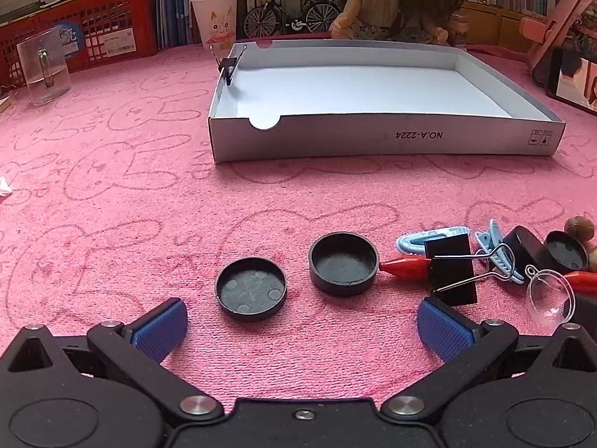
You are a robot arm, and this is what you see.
Give your best guess for how wide the round black plastic cap @ column 344, row 261 is. Answer in a sentence. The round black plastic cap @ column 344, row 261 has a width of 0.033 m.
Range to the round black plastic cap @ column 344, row 261? Answer in a sentence. From the look of it, the round black plastic cap @ column 344, row 261 is 0.172 m from the camera.
